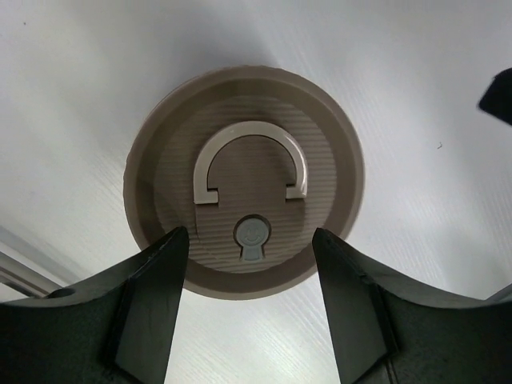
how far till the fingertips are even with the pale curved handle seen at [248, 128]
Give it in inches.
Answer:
1.2
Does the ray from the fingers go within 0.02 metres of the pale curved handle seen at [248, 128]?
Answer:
No.
